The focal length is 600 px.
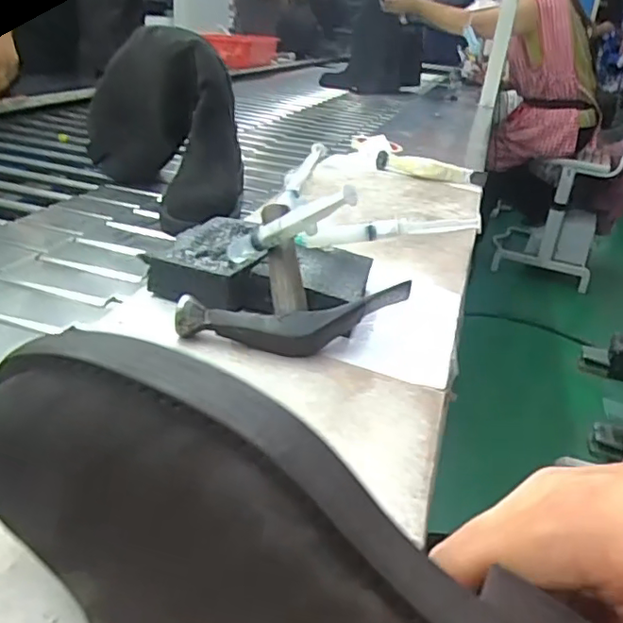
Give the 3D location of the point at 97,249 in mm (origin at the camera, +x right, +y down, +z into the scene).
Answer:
(-250, -72, 706)

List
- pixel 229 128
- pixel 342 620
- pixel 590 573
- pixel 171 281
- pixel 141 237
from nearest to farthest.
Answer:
pixel 342 620 → pixel 590 573 → pixel 171 281 → pixel 141 237 → pixel 229 128

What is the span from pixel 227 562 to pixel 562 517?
104mm

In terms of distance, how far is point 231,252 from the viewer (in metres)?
0.477

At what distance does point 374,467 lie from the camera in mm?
329

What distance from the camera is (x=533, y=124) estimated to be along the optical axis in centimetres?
233.5

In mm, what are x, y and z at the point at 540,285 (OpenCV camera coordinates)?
(963, -109, 2536)

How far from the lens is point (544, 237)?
2.529 meters

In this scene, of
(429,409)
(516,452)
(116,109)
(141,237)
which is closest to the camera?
(429,409)

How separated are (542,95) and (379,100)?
25.60 inches

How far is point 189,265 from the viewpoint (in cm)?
46.5

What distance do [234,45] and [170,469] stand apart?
2447mm

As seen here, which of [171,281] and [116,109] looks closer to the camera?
[171,281]

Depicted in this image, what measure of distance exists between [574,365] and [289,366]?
5.857ft

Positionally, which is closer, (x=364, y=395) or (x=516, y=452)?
(x=364, y=395)

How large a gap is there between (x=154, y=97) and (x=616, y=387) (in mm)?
1676

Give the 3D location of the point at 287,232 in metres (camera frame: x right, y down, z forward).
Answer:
(-0.017, -0.056, 0.431)

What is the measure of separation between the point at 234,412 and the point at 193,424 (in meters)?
0.014

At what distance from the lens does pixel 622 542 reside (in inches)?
6.99

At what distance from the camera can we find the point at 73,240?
2.361ft

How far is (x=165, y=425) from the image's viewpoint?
0.193 metres

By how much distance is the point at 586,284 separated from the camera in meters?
2.627

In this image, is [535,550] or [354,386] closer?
[535,550]
